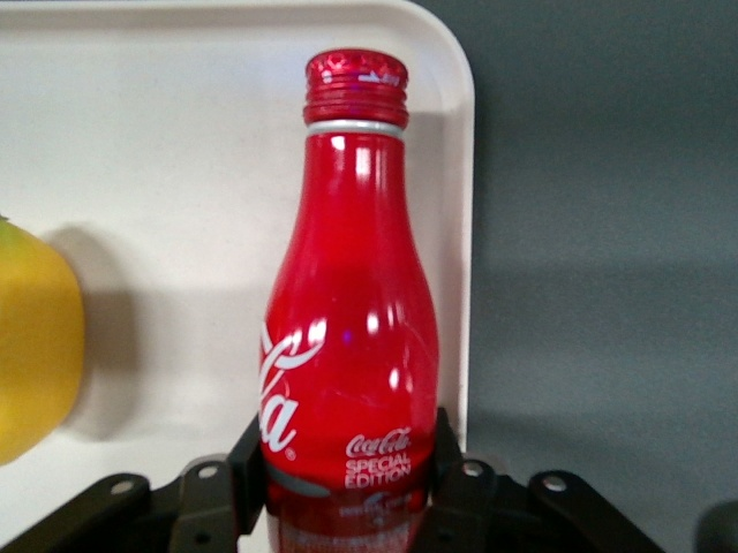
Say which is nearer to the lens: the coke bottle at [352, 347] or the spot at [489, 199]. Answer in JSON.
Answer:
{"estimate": "coke bottle at [352, 347]"}
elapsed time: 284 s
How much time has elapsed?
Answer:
The elapsed time is 284 seconds.
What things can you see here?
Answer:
I can see a red Coca-Cola bottle, part of a yellow fruit-like object, a pale tray, a grey surface and black gripper fingers.
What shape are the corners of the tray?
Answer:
The tray corner in view is rounded.
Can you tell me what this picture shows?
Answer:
It shows a black gripper at a red Coca-Cola special edition bottle, with a pale tray and a rounded yellow object nearby.
